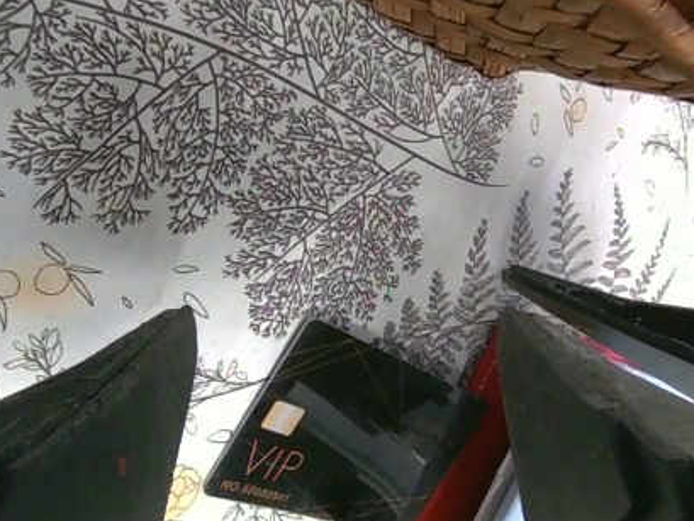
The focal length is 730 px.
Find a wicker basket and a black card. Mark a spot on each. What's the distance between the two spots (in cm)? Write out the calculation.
Wicker basket: pixel (598, 16), depth ~ 10.8 cm
Black card: pixel (353, 430), depth ~ 21.1 cm
Offset in the image plane ~ 9.7 cm
Depth offset = 21.1 - 10.8 = 10.3 cm
Straight-line distance = sqrt(offset in the image plane**2 + depth offset**2) = sqrt(9.7**2 + 10.3**2) = 14.1 cm
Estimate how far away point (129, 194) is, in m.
0.147
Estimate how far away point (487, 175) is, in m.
0.209
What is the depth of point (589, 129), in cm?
23.0
